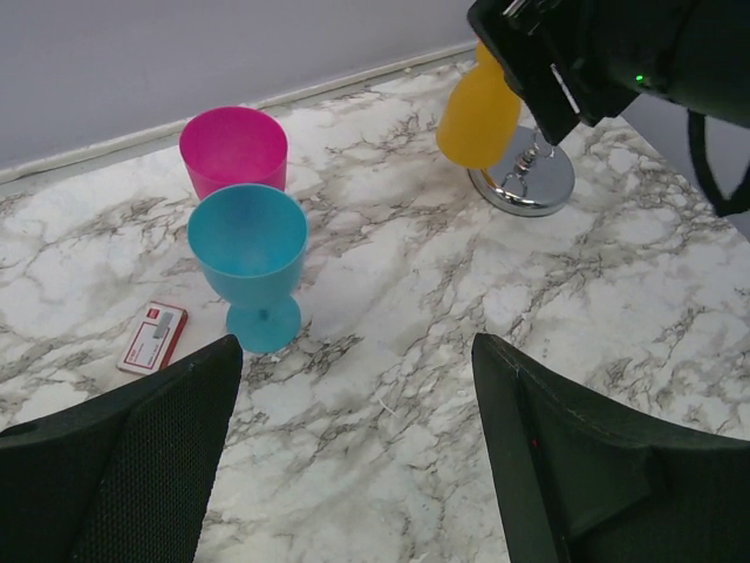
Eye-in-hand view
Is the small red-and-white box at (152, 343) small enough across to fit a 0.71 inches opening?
Nope
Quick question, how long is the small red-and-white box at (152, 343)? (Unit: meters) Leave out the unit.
0.070
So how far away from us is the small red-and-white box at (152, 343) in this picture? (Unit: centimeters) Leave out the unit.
43.0
